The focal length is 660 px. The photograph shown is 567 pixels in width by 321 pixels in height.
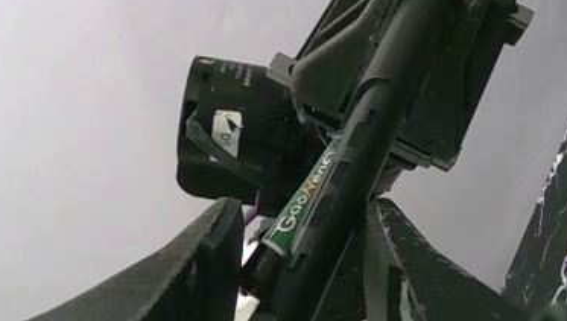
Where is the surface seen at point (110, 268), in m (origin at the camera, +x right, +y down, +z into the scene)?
(-0.192, 0.120, 0.757)

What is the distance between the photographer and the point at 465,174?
74.4 cm

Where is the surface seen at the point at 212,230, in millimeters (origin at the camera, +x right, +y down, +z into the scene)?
(-13, 13, 123)

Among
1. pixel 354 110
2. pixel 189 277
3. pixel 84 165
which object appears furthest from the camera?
pixel 84 165

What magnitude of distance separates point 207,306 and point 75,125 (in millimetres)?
642

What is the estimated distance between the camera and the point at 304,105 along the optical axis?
9.72 inches

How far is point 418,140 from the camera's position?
0.231 meters

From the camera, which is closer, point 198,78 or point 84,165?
point 198,78

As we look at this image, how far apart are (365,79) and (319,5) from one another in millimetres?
559

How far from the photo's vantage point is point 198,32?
0.699 meters

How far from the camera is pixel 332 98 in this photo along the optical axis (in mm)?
233

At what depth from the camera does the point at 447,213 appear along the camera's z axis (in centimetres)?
75.5

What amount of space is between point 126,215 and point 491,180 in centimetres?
41.3

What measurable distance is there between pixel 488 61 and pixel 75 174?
1.862ft

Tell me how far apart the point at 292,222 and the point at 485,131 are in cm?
63.4

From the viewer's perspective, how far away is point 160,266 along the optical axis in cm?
10.4

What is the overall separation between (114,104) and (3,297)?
25.3cm

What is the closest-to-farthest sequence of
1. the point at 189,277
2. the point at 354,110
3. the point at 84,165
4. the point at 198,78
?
the point at 189,277
the point at 354,110
the point at 198,78
the point at 84,165

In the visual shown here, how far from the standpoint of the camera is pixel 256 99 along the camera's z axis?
1.052 feet

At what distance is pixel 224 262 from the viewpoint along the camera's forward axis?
0.129m

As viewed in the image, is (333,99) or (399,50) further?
(333,99)

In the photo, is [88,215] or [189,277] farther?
[88,215]

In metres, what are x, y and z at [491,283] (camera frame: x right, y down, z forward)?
(0.249, 0.147, 0.775)
